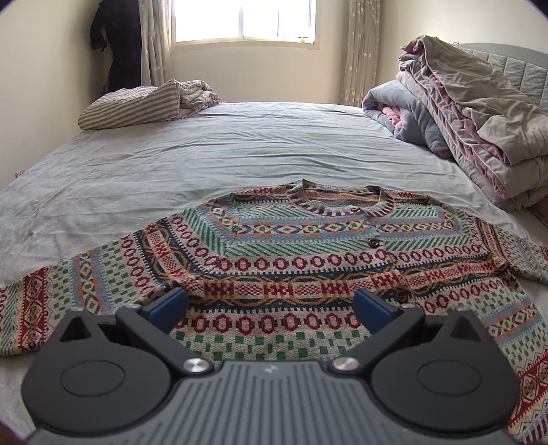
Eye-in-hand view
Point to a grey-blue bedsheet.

171,164

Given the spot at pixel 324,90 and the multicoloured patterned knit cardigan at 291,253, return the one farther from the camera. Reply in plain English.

Between the spot at pixel 324,90 and the multicoloured patterned knit cardigan at 291,253, the more distant from the lens is the spot at pixel 324,90.

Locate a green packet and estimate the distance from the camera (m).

I don't see a green packet.

